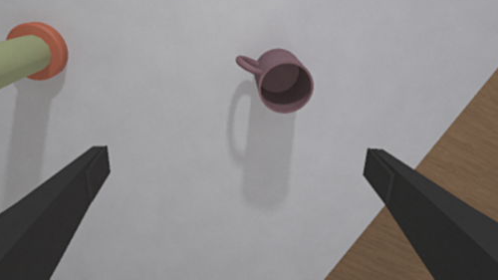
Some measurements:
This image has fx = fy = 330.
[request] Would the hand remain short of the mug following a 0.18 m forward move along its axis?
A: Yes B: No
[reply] A
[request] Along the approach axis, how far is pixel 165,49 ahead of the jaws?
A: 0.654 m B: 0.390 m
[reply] B
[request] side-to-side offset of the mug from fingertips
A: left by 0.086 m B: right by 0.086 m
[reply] B
